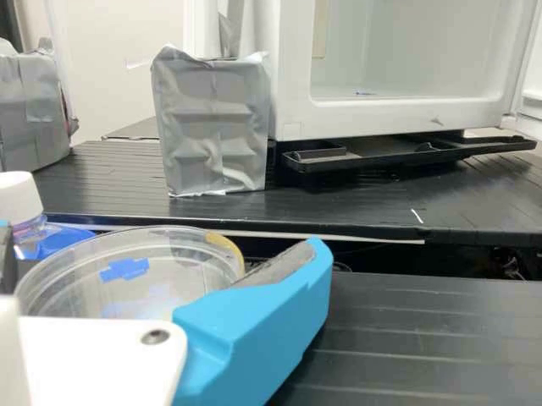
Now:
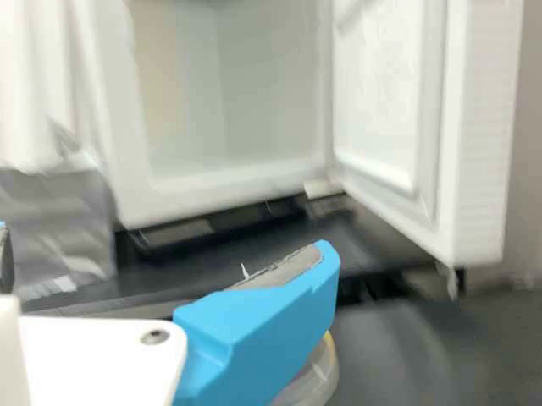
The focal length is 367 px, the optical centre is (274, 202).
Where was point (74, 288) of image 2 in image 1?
[229, 196]
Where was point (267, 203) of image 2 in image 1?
[428, 135]
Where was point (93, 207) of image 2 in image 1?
[255, 113]
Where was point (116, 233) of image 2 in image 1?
[269, 146]
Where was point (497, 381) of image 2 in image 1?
out of view
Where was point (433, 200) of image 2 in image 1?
out of view
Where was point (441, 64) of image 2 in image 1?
out of view
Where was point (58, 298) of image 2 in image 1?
[215, 203]
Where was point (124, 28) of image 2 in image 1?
out of view
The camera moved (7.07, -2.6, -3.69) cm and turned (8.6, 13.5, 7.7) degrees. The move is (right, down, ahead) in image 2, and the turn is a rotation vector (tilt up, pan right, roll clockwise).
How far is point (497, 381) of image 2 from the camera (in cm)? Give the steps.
Match in image 1: out of view, so can't triangulate
Estimated depth ≈ 19.3 cm
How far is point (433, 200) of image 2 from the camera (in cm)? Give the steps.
Match in image 1: out of view, so can't triangulate
Estimated depth ≈ 27.9 cm
